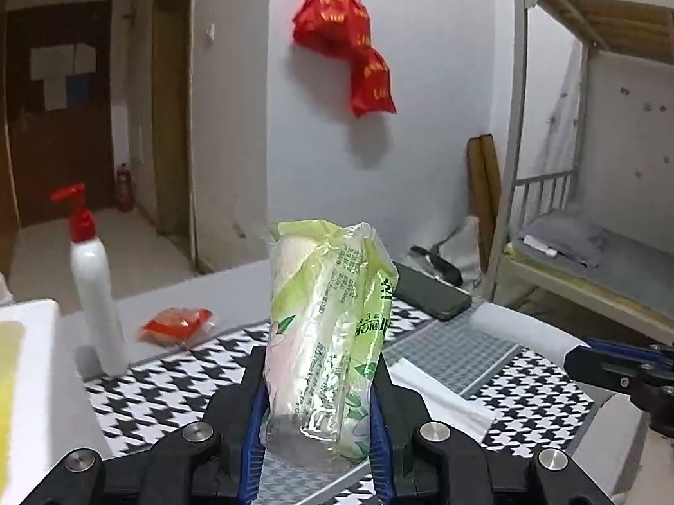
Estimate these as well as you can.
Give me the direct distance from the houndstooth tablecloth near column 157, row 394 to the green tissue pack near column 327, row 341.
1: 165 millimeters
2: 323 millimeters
2
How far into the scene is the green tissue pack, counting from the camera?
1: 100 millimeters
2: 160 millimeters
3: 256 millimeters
1
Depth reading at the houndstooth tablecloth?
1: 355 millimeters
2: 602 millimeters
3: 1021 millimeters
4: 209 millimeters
1
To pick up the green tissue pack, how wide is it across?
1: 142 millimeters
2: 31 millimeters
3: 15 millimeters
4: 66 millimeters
2
